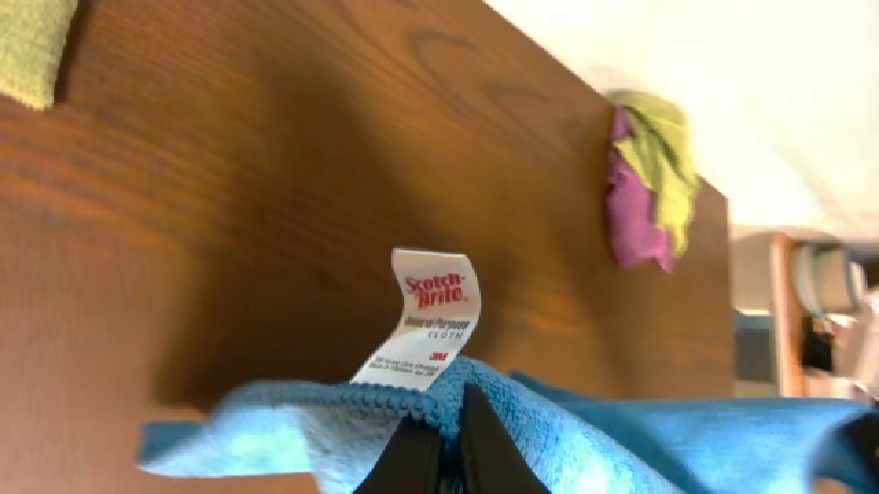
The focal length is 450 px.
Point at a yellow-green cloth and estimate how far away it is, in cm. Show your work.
Location: (654, 150)
Edge pixels: (641, 94), (677, 256)
Size in pixels = sqrt((677 - 641)**2 + (256 - 94)**2) = 166 px
Physical size ~ 24.3 cm
Depth = focal length * physical size / size in pixels = 450 * 24.3 / 166 = 65.9 cm
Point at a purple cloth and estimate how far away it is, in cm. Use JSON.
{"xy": [639, 240], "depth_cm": 60.4}
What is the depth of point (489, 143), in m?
0.479
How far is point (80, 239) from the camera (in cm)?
25.3
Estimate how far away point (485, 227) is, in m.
0.460
